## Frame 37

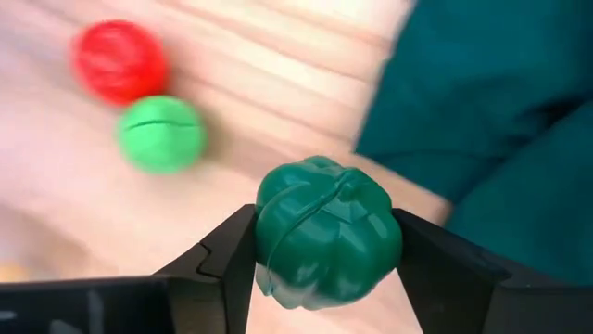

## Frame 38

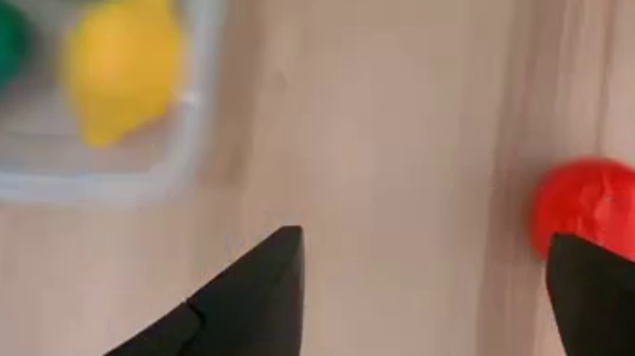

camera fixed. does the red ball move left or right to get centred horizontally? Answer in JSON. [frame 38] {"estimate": "left"}
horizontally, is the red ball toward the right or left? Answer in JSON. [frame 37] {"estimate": "left"}
